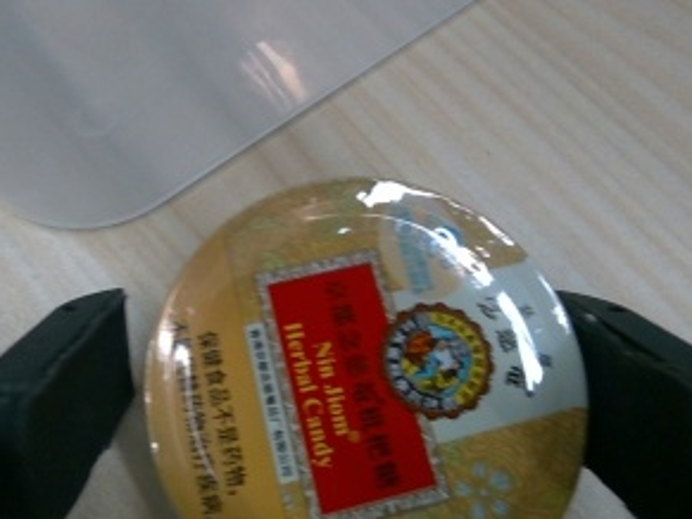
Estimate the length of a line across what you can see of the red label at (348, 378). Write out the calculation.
Actual span ~ 3.7 cm
Edges: (322, 274), (379, 500)
Span in the image = sqrt((379 - 322)**2 + (500 - 274)**2) = 233 px
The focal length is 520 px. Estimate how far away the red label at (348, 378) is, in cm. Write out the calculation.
Distance from the camera = focal length * actual span / span in the image = 520 * 3.7 / 233 = 8.3 cm
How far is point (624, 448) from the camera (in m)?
0.071
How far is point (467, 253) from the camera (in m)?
0.079
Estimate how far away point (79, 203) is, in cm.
11.4
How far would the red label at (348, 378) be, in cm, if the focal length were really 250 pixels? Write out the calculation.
Distance from the camera = focal length * actual span / span in the image = 250 * 3.7 / 233 = 4.0 cm
